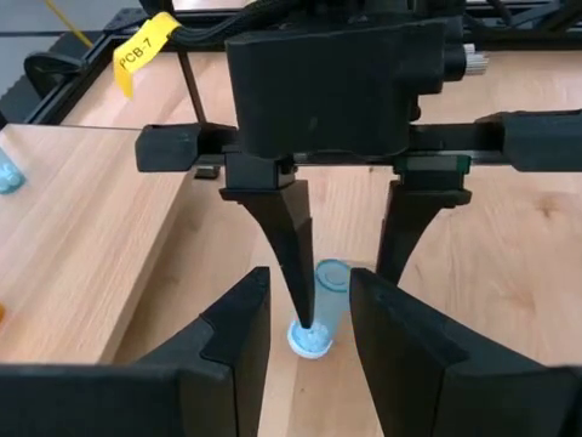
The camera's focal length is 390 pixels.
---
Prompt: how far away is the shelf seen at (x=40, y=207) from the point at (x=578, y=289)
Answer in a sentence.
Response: In the real scene, the point at (x=578, y=289) and the shelf seen at (x=40, y=207) are separated by 36.7 cm, point to point.

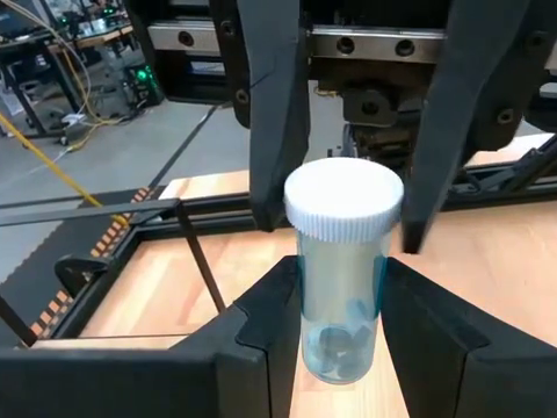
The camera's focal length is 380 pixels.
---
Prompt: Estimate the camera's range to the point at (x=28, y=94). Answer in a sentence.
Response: The photo places the point at (x=28, y=94) at a depth of 384.1 cm.

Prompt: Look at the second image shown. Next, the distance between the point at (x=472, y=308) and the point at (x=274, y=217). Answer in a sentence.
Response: The segment joining the point at (x=472, y=308) and the point at (x=274, y=217) has a length of 4.5 cm.

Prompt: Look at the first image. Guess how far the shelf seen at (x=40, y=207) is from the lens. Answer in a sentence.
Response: Relative to the camera, the shelf seen at (x=40, y=207) sits at a depth of 27.4 cm.

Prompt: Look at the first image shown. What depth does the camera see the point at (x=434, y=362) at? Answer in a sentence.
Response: The camera's distance to the point at (x=434, y=362) comes out to 6.2 cm.

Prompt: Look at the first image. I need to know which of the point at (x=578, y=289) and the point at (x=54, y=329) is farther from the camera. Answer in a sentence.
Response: From the camera's viewpoint, the farther of the point at (x=578, y=289) and the point at (x=54, y=329) is the point at (x=578, y=289).

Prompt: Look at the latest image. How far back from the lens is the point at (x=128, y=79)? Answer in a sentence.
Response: From where the picture was taken, the point at (x=128, y=79) is about 421.1 cm away.

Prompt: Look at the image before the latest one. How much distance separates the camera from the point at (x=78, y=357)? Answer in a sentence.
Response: Along the camera's viewing axis, the point at (x=78, y=357) is 20.1 cm out.

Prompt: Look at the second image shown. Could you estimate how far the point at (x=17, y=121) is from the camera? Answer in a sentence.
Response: The range from the camera to the point at (x=17, y=121) is 393.3 cm.

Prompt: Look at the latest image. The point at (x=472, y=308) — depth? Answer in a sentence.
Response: Along the camera's viewing axis, the point at (x=472, y=308) is 7.1 cm out.

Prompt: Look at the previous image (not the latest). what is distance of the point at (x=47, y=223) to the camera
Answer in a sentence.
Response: The camera sees the point at (x=47, y=223) at a depth of 26.4 cm.

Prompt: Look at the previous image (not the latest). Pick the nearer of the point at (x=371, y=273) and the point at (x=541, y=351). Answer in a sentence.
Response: Between the point at (x=371, y=273) and the point at (x=541, y=351), the one closer to the camera is the point at (x=371, y=273).

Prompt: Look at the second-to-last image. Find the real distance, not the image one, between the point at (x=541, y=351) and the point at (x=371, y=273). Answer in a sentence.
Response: Between the point at (x=541, y=351) and the point at (x=371, y=273), the distance is 18.9 cm.

